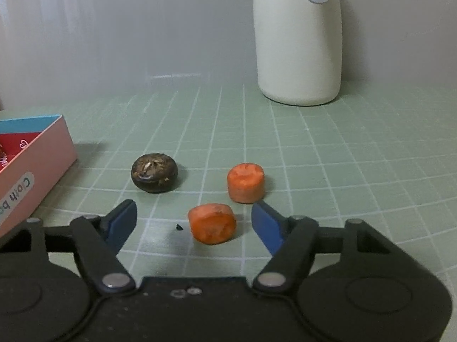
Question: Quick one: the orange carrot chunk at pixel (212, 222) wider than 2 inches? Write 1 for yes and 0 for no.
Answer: 0

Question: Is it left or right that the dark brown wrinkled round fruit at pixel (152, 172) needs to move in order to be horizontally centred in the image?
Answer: Right

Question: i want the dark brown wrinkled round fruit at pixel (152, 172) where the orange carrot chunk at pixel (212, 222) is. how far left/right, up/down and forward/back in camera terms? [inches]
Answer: Right: 1.8 inches, down: 1.0 inches, back: 2.5 inches

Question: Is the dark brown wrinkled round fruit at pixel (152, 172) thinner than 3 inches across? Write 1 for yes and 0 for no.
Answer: 1

